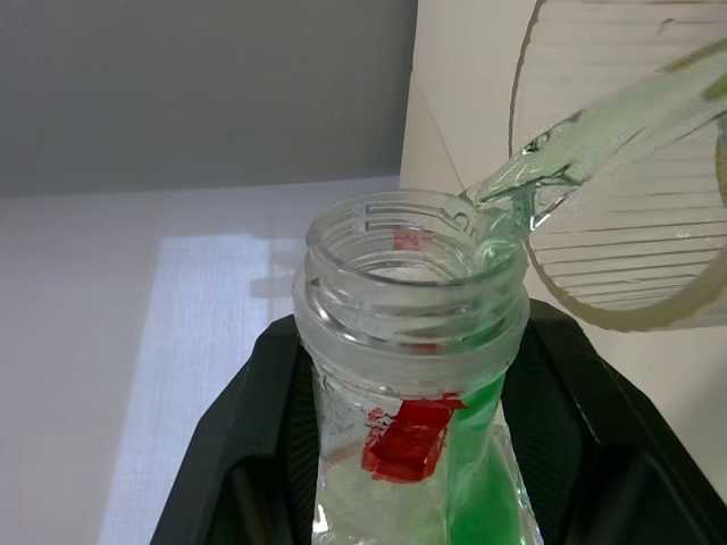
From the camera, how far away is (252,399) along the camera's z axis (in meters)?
0.063

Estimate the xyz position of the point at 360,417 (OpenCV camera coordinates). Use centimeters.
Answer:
(-0.1, 2.2, 6.8)

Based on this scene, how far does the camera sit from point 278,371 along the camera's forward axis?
6.6 cm

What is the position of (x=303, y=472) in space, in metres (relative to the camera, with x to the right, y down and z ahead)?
(-0.009, 0.030, 0.067)

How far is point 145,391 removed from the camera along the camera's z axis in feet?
1.923

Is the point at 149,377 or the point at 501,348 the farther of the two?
the point at 149,377

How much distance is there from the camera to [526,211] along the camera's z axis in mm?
73

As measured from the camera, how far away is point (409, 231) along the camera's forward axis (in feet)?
0.270

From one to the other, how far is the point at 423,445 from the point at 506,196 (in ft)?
0.137

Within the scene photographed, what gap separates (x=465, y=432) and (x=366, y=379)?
0.021m

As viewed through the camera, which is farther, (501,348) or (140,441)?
(140,441)

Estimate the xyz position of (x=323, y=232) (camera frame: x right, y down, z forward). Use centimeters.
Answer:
(-0.7, -0.7, 7.7)

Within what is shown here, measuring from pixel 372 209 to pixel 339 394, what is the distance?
33 millimetres

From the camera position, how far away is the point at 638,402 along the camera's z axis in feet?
0.199

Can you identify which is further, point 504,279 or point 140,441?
point 140,441

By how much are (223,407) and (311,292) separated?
21mm

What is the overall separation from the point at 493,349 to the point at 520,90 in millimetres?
64

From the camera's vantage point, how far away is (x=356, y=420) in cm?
6.9

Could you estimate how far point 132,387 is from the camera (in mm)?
583

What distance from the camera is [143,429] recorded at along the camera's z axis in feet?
1.811
